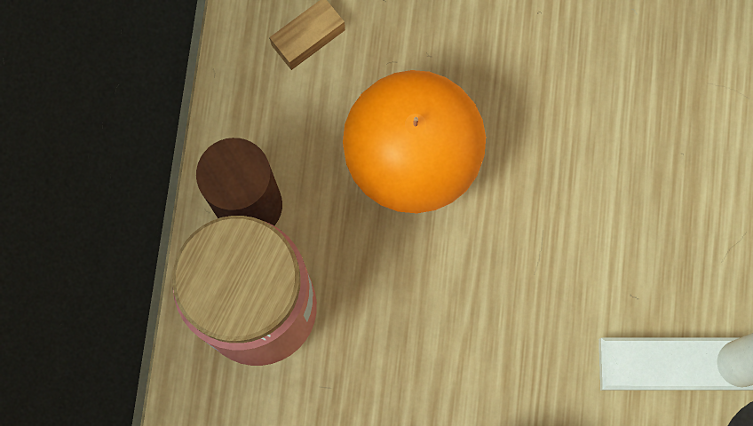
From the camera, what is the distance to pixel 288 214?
2.522 feet

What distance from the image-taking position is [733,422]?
58.7 centimetres

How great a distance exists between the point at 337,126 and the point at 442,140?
10.0cm

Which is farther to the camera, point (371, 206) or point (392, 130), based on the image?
point (371, 206)

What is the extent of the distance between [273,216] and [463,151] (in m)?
0.121

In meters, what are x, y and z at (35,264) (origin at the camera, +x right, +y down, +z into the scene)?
(-0.291, 0.044, 1.087)

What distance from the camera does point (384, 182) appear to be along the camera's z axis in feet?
2.326

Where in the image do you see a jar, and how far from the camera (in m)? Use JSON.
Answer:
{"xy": [244, 290], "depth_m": 0.638}

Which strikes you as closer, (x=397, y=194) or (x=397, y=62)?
(x=397, y=194)

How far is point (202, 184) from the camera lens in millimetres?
689

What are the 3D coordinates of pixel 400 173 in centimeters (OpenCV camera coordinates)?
(1.4, -2.2, 70.3)

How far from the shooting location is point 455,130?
70.5cm

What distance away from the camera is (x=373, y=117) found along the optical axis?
2.321 feet

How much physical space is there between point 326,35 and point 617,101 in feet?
0.601

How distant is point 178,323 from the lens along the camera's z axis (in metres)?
0.756

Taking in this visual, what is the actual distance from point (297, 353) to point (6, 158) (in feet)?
1.156

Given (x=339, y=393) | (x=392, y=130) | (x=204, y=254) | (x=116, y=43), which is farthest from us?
(x=116, y=43)

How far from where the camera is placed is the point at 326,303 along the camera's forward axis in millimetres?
757
